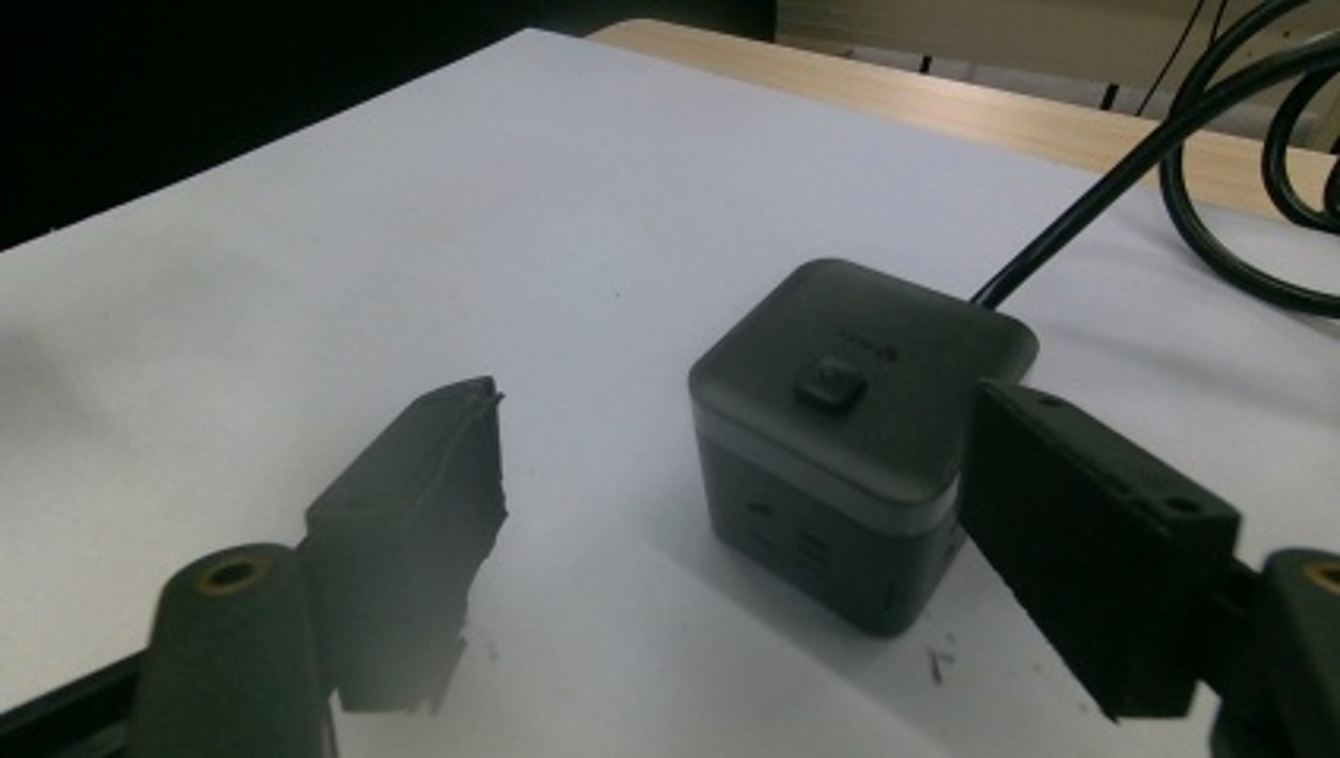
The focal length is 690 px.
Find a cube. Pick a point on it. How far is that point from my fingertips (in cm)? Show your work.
Where the fingertips would meet: pixel (723, 418), depth ≈ 11.2 cm
Cube: pixel (854, 427), depth ≈ 13.5 cm
Forward = object depth - fingertip depth = 13.5 - 11.2 = 2.3 cm
Right of the fingertips ≈ 2.8 cm
Down from the fingertips ≈ 0.3 cm
Distance = √(forward² + right² + down²) = √(2.3² + 2.8² + 0.3²) = 3.6 cm
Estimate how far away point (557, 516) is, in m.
0.20
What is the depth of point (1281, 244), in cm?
23.8
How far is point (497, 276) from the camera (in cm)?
29.0
